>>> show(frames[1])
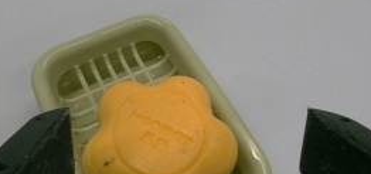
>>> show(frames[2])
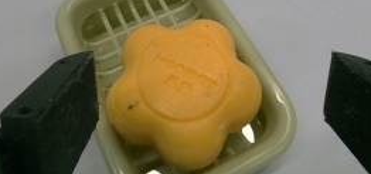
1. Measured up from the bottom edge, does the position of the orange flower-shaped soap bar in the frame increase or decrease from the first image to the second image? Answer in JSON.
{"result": "increase"}
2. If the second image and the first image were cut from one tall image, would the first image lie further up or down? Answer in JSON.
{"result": "up"}
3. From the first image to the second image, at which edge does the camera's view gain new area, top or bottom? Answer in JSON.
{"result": "bottom"}
